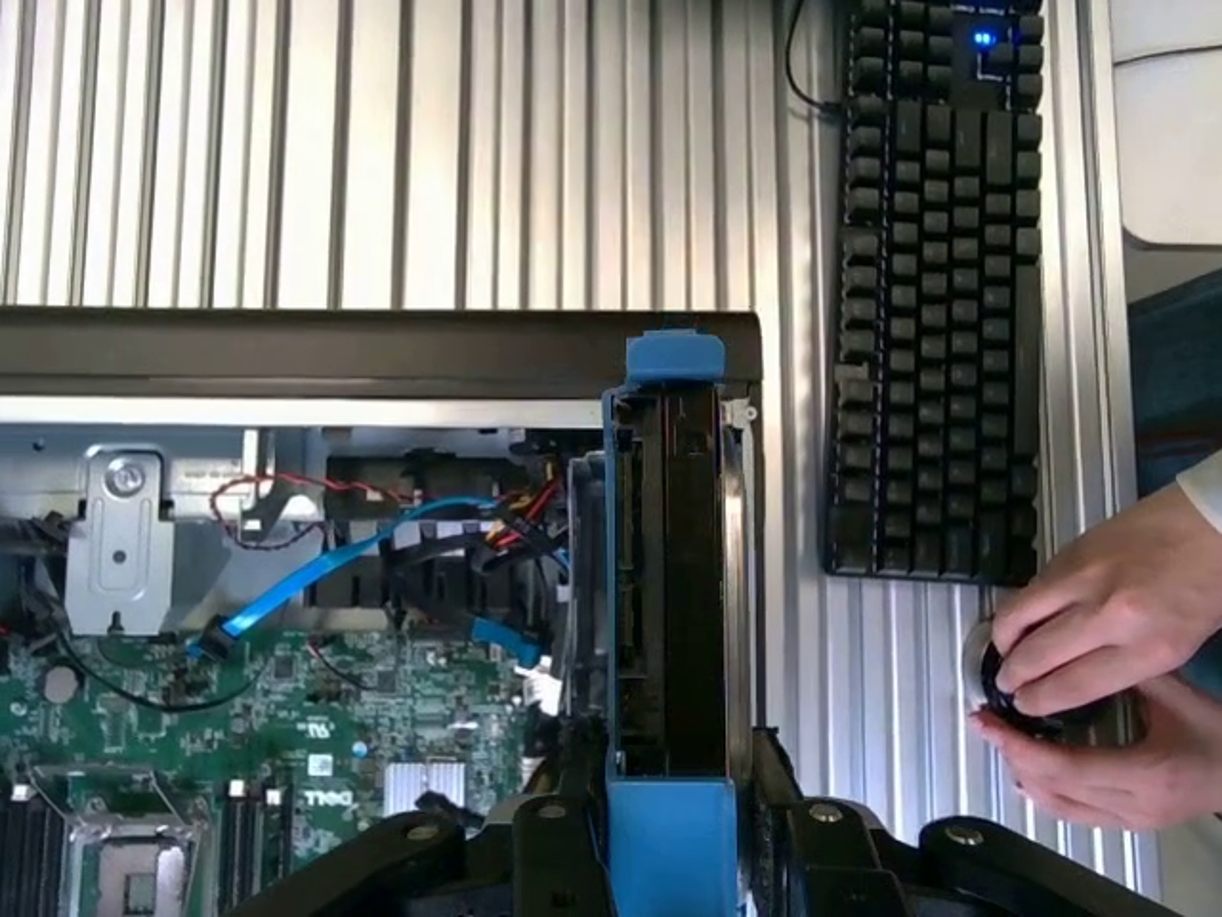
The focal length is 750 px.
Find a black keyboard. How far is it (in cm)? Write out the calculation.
Position in the image: (936, 428)
Edges: (841, 289), (1040, 292)
Size in pixels = √((1040 - 841)² + (292 - 289)²) = 199 px
Physical size ≈ 11.8 cm
Distance from the camera = focal length · physical size / size in pixels = 750 · 11.8 / 199 = 44.5 cm
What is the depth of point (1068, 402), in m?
0.470
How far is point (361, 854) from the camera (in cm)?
8.8
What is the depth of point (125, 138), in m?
0.474
